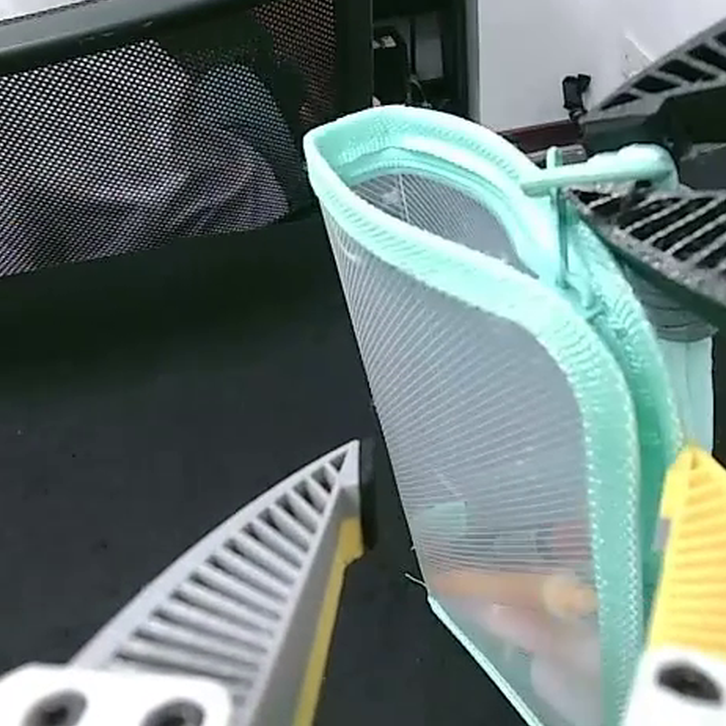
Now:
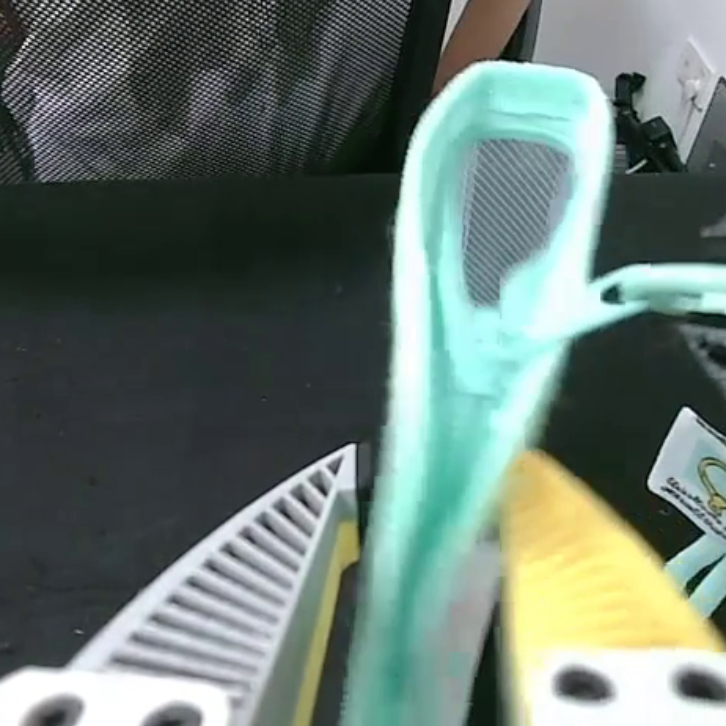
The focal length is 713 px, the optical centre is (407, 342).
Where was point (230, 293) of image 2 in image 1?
[209, 345]
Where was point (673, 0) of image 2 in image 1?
out of view
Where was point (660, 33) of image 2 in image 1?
[598, 33]
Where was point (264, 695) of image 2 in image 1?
on the gripper
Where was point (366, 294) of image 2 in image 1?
[339, 325]
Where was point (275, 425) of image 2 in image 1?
[268, 462]
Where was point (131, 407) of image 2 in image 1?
[128, 468]
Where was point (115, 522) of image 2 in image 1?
[127, 579]
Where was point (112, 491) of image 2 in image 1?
[120, 550]
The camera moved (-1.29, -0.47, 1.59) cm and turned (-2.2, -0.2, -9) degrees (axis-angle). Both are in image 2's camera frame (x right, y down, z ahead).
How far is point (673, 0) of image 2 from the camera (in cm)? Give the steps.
In image 1: out of view, so can't triangulate
Depth by eye ≈ 161.9 cm
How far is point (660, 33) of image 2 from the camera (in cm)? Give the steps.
In image 1: (598, 33)
Lens distortion: small
Without the rotation = (598, 33) rotated by (2.2, 0.2, 9) degrees = (653, 34)
Shift in x = 653 − 660 = -7 px, too small to triangulate
Depth by eye ≈ 167.0 cm
